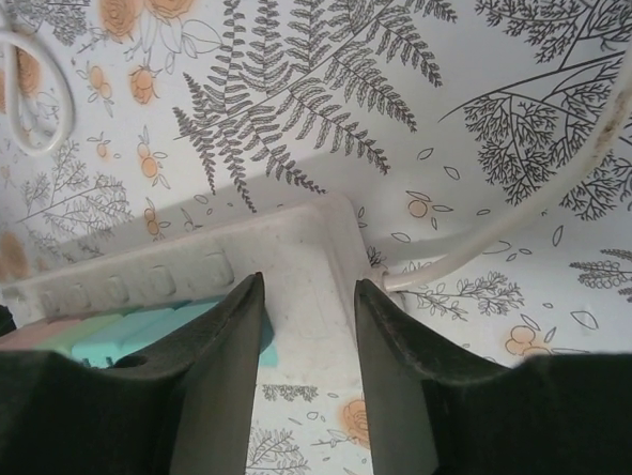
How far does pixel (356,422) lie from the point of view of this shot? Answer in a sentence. Pixel (356,422) has a depth from the camera of 21.7 cm.
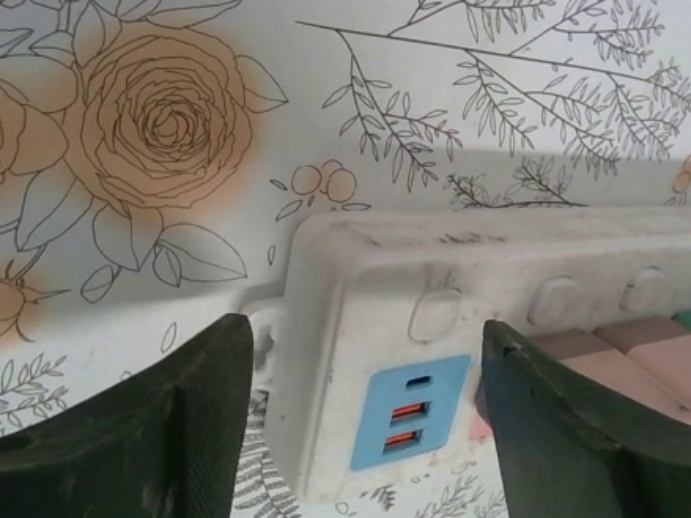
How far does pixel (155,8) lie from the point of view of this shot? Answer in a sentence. Pixel (155,8) has a depth from the camera of 12.4 cm.
